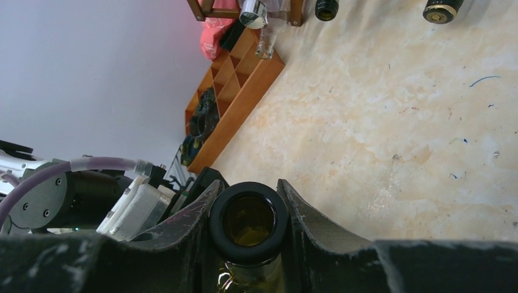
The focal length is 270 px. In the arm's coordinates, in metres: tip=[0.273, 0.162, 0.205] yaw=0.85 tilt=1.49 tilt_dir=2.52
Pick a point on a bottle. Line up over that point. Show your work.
Bottle: at (441, 13)
Going straight down, the gripper lands at: (411, 237)
Gap right in the image ≈ 0.109 m
Gap up in the image ≈ 0.181 m
Image right, in the arm's axes = (cos(yaw), sin(yaw)) = (cos(0.85), sin(0.85)) = (0.660, 0.751)
Image up, in the arm's axes = (-sin(yaw), cos(yaw)) = (-0.751, 0.660)
Move = gap right * image right + gap up * image up = 0.109 * (0.660, 0.751) + 0.181 * (-0.751, 0.660) = (-0.064, 0.201) m
Target = tip + move = (0.273, 0.162) + (-0.064, 0.201) = (0.209, 0.363) m
Distance to move = sqrt((-0.064)^2 + 0.201^2) = 0.211 m
Lined up before moving (within 0.02 m)? 0.211 >= 0.02, so no
